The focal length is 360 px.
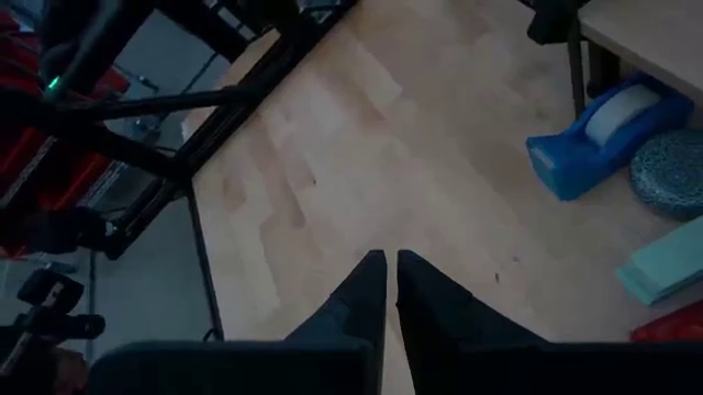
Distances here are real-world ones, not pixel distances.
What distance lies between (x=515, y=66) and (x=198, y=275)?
0.582m

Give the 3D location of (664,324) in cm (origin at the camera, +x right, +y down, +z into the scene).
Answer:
(21.0, 8.4, 23.8)

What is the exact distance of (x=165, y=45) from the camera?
2770 mm

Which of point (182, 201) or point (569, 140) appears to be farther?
point (182, 201)

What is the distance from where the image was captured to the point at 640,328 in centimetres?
25.7

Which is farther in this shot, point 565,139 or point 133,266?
point 133,266

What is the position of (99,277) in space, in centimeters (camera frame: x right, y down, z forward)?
(-160.2, 48.8, 222.3)

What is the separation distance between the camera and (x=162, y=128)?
256.0 cm

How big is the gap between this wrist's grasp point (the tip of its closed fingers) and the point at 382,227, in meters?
0.317

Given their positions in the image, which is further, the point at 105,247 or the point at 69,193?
the point at 69,193

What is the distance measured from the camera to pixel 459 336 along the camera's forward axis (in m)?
0.057

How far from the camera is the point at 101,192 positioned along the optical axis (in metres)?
2.267

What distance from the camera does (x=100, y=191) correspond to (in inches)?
88.96

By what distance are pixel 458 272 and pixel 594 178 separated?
0.147m

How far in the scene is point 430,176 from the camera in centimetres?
41.1

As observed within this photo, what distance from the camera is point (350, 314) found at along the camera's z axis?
0.208 feet

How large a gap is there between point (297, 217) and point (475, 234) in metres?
0.254

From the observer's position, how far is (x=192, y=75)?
2768 millimetres

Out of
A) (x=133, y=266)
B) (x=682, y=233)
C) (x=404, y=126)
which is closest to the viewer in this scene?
(x=682, y=233)

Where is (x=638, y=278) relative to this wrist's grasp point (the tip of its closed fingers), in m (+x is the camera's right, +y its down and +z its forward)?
(0.192, 0.037, 0.140)

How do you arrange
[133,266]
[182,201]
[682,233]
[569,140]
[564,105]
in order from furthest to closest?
[133,266]
[182,201]
[564,105]
[569,140]
[682,233]

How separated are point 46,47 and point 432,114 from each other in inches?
37.52

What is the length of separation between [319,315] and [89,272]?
9.546 feet

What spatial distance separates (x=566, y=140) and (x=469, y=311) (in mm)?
285

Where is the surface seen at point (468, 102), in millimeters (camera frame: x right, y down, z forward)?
(136, -114, 416)

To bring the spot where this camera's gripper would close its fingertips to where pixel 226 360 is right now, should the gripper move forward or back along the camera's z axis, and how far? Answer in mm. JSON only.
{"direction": "back", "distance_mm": 76}

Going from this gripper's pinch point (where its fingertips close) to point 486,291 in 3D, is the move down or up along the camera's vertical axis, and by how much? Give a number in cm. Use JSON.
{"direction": "down", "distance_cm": 6.9}
